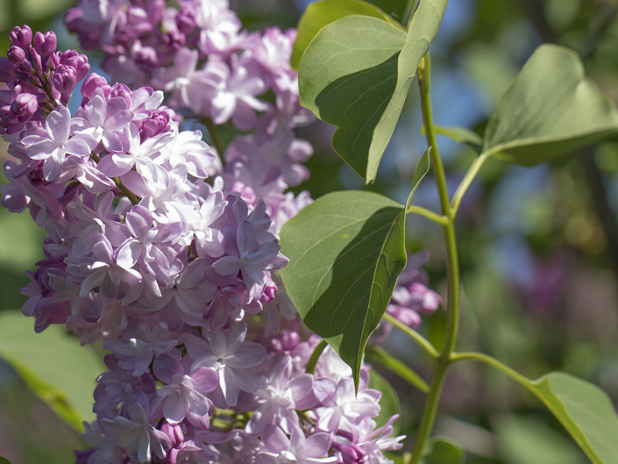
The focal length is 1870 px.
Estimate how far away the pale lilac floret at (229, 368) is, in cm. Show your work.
Endpoints: (182, 335), (236, 404)
Real size ≈ 2.3 cm
Size in the image = √((236 − 182)² + (404 − 335)²) = 88 px
Depth = focal length × real size ÷ size in the image = 1870 × 2.3 ÷ 88 = 48.9 cm
